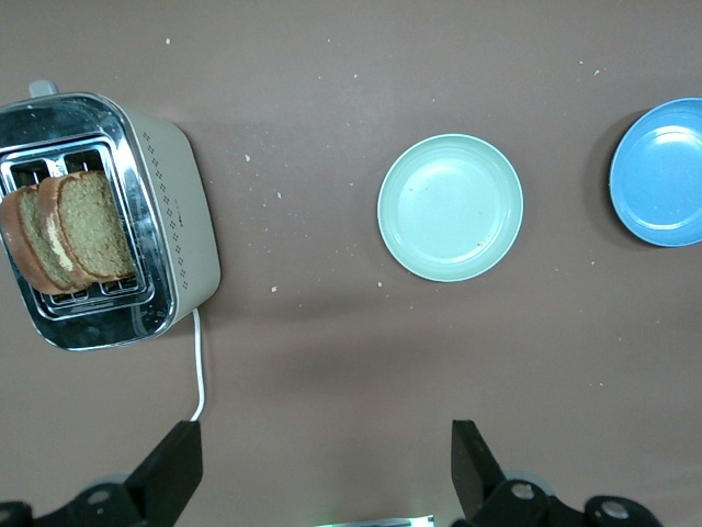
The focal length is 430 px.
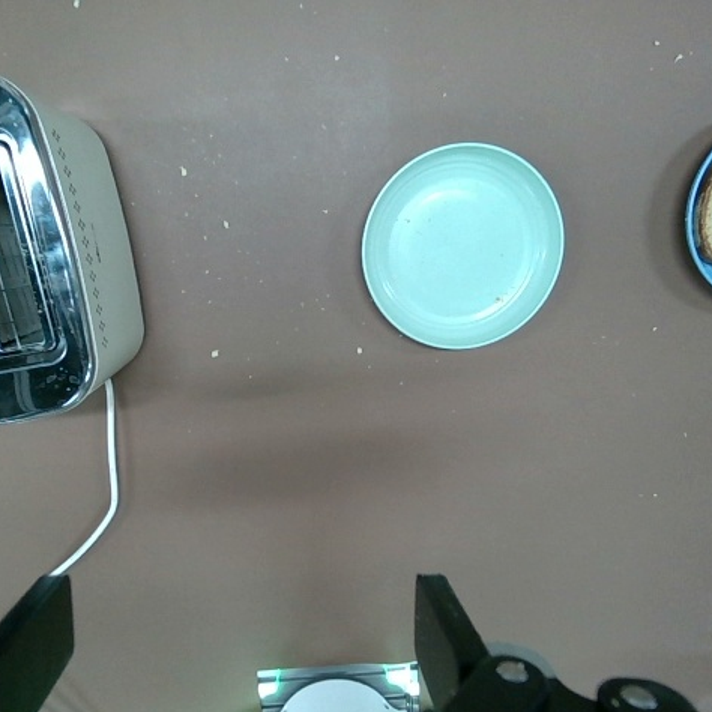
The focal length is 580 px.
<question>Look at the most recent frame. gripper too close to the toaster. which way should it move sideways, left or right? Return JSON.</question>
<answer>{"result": "right"}</answer>
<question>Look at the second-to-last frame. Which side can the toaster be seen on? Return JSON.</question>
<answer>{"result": "left"}</answer>
